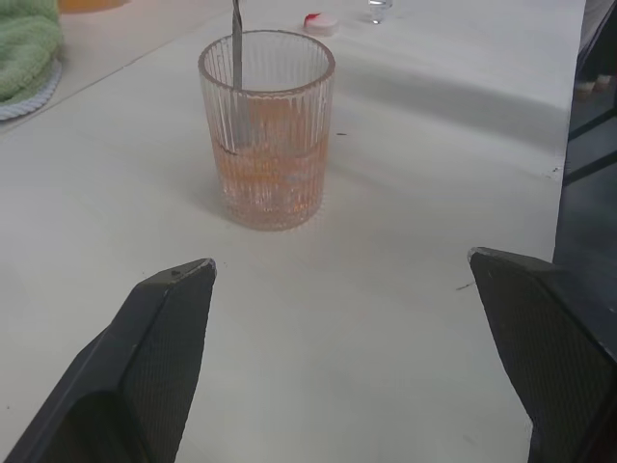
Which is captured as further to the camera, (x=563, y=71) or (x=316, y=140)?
(x=563, y=71)

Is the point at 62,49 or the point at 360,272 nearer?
the point at 360,272

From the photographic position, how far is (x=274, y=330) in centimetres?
19.3

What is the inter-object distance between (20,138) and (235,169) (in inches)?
8.18

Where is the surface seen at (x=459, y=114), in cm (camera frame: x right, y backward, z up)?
(12.8, -32.7, 10.1)

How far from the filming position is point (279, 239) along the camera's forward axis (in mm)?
233

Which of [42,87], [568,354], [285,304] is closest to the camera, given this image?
[568,354]

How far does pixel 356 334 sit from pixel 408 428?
0.048 m

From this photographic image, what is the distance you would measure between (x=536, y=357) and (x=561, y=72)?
420 millimetres

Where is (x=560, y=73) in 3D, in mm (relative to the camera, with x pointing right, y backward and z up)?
(254, -383, 160)

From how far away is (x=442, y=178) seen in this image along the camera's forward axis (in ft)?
0.894

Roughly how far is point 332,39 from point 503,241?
295 millimetres

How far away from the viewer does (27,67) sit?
0.986ft

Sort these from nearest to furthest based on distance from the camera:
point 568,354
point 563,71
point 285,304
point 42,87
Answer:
point 568,354
point 285,304
point 42,87
point 563,71

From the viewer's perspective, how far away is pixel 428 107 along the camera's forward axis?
0.332m

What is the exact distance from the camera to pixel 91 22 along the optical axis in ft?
1.369

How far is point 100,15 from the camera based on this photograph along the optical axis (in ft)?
1.410

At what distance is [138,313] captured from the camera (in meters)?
0.068

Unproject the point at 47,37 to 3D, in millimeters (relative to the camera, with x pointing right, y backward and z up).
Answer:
(-222, -317, 164)

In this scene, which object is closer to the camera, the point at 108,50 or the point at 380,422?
the point at 380,422

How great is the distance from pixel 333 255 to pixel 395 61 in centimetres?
25.6

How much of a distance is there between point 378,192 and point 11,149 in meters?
0.274

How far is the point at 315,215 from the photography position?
24.7 cm
